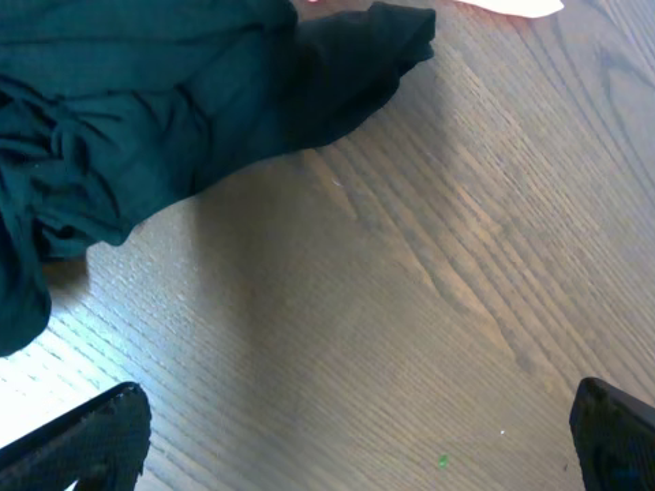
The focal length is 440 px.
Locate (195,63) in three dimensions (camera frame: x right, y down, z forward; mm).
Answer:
(-56, -78, 192)

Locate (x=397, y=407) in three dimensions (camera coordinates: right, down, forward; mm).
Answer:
(46, 104, 283)

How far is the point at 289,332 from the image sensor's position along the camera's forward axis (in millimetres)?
260

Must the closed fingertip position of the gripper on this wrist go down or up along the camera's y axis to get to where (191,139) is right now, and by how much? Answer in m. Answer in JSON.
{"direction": "up", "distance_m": 0.081}

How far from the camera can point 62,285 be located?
22.1cm

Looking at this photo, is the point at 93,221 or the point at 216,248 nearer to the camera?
the point at 93,221

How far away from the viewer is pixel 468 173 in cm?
30.5

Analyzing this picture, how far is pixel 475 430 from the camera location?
303 mm

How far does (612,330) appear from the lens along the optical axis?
35.2 centimetres

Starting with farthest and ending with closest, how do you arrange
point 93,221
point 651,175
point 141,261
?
point 651,175
point 141,261
point 93,221

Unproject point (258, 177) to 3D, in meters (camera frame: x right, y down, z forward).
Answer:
(-0.039, -0.038, 0.255)

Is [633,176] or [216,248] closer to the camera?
[216,248]

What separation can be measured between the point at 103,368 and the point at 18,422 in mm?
41

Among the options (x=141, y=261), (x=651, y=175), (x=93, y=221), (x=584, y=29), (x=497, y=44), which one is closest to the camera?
(x=93, y=221)

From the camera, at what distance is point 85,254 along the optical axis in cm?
22.4

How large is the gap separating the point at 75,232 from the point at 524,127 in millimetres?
298

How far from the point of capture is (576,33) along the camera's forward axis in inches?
13.55

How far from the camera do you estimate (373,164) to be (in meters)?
0.280

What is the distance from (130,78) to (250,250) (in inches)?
4.13

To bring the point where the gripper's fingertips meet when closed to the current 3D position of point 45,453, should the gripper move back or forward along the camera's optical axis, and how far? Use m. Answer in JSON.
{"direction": "back", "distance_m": 0.025}

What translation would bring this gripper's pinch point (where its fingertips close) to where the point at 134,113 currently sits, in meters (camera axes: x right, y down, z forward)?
(-0.084, -0.088, 0.092)

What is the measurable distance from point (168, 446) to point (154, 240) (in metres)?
0.108

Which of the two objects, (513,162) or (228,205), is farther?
(513,162)

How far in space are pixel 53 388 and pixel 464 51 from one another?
319mm

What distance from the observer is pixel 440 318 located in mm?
295

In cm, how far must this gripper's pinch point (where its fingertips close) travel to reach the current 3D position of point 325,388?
17.9

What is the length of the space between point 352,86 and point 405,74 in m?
0.099
